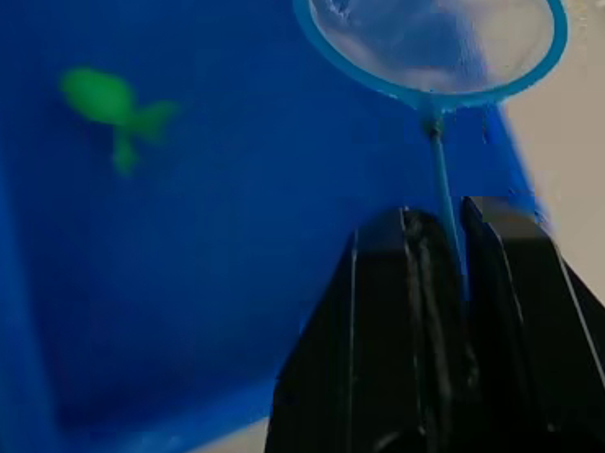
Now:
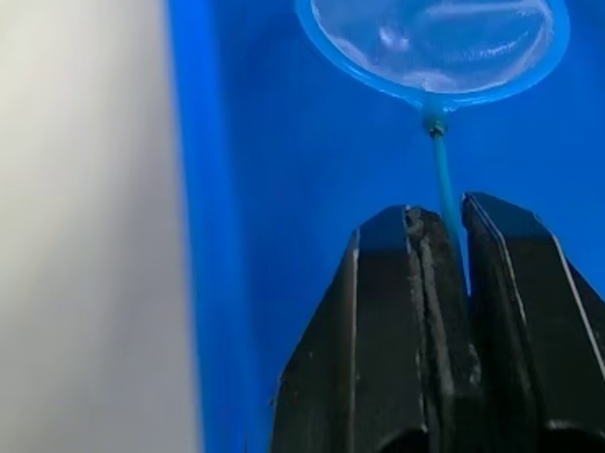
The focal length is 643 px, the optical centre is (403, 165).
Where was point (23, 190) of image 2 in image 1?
out of view
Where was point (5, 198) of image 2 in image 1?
out of view
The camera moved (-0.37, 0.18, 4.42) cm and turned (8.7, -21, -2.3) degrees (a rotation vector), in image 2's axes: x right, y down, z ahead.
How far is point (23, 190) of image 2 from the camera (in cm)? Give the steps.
In image 1: out of view, so can't triangulate
Depth ≈ 18.5 cm
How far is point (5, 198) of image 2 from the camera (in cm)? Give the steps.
In image 1: out of view, so can't triangulate
Depth ≈ 18.3 cm
